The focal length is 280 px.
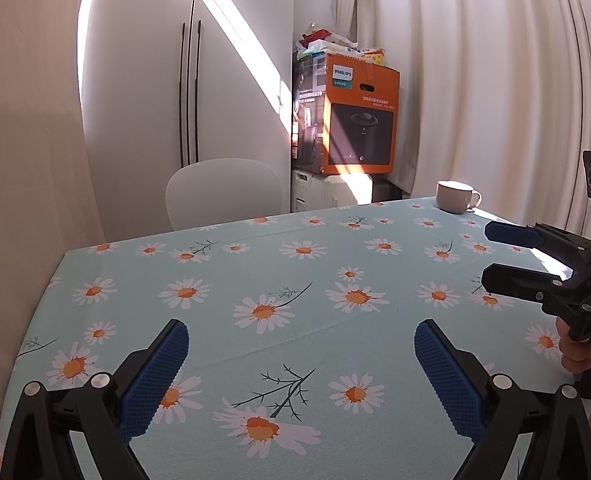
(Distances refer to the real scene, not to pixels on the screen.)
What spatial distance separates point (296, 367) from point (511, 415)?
7.32 inches

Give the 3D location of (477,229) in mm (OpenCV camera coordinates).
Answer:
(409, -26, 537)

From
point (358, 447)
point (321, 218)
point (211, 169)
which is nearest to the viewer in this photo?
point (358, 447)

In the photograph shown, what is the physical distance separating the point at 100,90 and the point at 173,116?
14.33 inches

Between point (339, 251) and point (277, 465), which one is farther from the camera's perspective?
point (339, 251)

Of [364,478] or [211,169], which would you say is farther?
[211,169]

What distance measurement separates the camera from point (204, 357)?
0.218 meters

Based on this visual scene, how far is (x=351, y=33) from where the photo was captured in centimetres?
130.9

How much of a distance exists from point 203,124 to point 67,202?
78.6 centimetres

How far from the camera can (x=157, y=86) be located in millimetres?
938

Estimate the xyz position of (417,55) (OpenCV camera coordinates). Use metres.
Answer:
(0.590, -0.906, 1.061)

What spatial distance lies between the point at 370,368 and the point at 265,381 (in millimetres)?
86

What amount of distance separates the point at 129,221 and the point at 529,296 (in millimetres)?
1303

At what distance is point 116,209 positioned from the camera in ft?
3.397

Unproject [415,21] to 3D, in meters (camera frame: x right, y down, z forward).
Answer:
(0.592, -1.095, 0.989)

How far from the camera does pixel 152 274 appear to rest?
0.340m

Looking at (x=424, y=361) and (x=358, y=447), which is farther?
(x=358, y=447)

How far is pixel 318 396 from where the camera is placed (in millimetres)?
185

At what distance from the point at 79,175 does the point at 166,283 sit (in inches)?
18.18

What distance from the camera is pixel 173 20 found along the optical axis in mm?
840

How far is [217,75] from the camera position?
1.030 metres

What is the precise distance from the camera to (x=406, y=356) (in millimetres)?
220

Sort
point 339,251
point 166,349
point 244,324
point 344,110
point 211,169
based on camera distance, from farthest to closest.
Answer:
point 344,110 > point 211,169 > point 339,251 > point 244,324 > point 166,349
